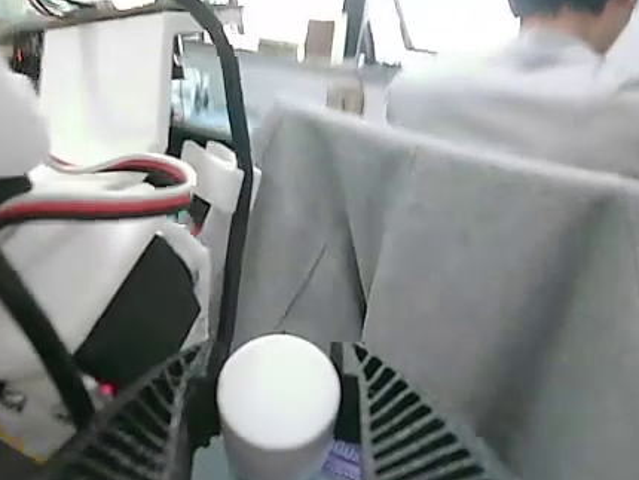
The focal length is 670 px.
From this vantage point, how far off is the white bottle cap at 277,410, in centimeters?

about 11.4 centimeters

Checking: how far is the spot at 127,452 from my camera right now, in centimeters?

about 9.6 centimeters

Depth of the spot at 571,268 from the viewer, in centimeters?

about 51.6 centimeters

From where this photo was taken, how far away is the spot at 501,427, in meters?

about 0.569 meters

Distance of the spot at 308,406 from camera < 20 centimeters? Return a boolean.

true

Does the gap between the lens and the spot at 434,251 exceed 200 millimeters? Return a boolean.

true

